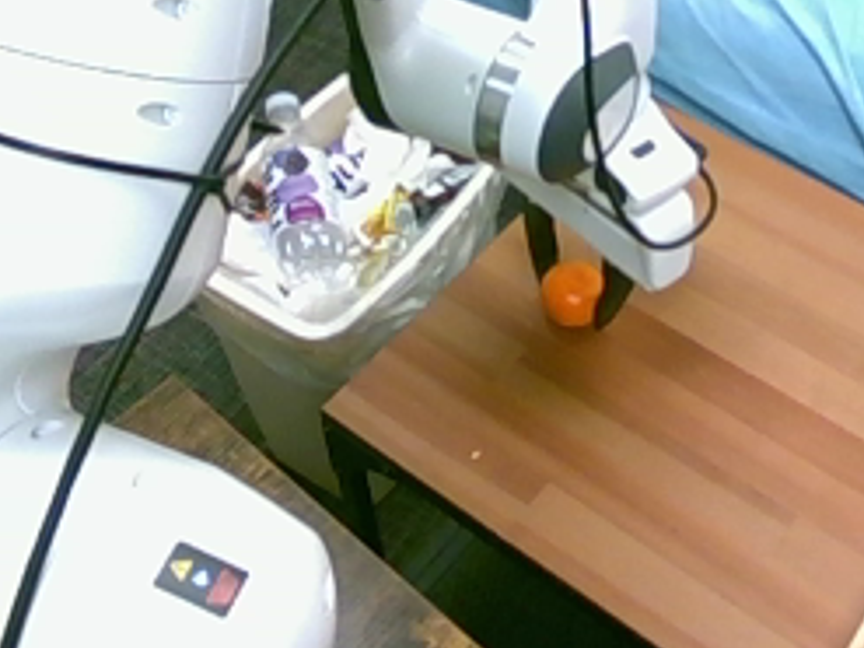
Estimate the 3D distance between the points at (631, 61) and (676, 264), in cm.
19.2
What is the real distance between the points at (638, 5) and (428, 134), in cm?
16.3
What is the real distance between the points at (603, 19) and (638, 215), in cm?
16.2
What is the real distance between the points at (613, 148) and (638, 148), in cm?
9.5
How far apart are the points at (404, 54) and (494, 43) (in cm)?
5.8
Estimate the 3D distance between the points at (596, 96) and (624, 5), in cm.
7.6
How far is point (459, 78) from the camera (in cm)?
88.2
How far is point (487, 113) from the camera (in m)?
0.879
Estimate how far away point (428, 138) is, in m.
0.913
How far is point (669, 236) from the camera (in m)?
1.000
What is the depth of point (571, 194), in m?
1.056
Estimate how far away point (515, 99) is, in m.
0.871
